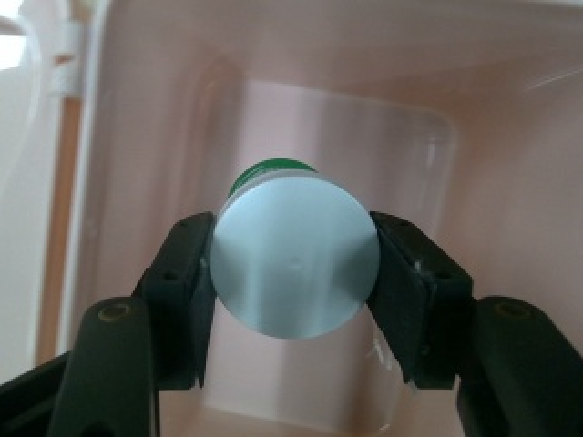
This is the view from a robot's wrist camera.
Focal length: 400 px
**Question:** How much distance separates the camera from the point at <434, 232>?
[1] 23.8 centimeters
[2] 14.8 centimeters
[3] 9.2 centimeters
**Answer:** 1

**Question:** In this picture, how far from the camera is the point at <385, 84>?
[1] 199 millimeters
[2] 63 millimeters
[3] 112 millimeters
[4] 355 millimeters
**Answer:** 1

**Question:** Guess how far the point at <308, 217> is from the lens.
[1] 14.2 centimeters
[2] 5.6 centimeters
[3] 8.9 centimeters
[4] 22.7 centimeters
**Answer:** 3

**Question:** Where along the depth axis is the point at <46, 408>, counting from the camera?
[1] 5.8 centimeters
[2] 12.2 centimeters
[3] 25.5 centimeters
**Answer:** 1

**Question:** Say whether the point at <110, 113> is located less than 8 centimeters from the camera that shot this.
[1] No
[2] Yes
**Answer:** 1

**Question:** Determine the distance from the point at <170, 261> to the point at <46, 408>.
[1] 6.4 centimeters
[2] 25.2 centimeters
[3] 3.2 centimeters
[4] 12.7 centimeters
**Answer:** 3

